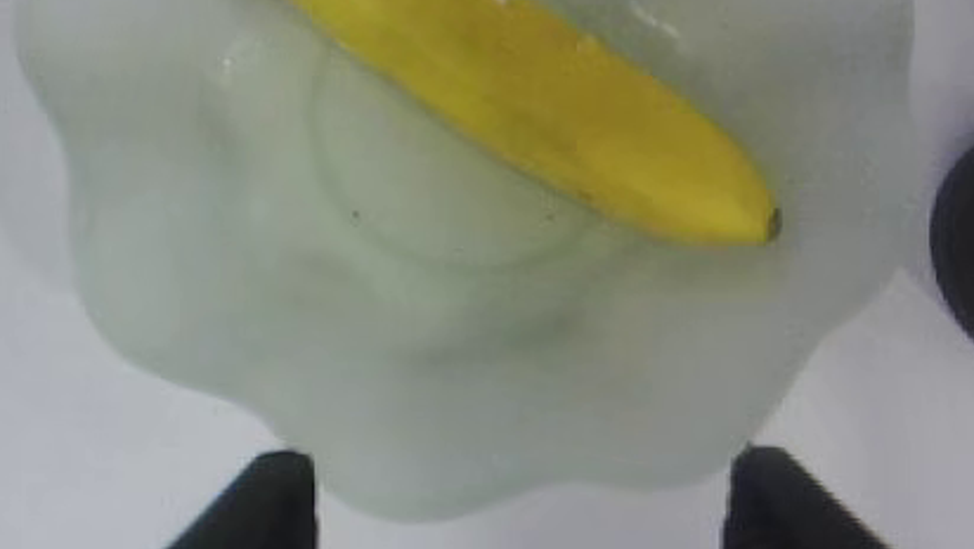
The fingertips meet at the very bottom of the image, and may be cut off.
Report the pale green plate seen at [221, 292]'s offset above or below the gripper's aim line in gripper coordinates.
Down 0.052 metres.
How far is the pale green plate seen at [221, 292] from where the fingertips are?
About 0.199 metres.
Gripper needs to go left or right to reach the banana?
Left.
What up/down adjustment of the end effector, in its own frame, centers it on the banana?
Up 0.013 metres.
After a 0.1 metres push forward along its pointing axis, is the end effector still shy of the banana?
Yes.
